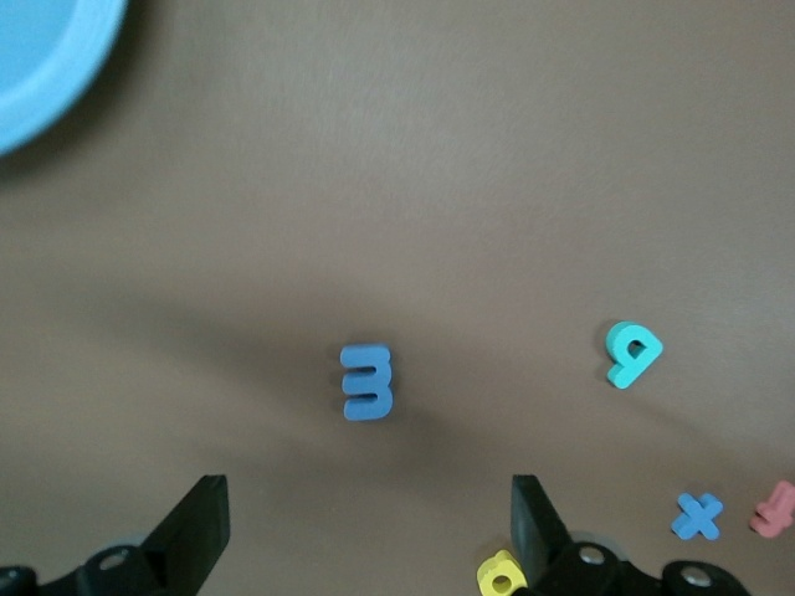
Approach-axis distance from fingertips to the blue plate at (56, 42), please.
about 1.4 inches

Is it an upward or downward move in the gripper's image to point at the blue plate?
up

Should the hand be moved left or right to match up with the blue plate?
left

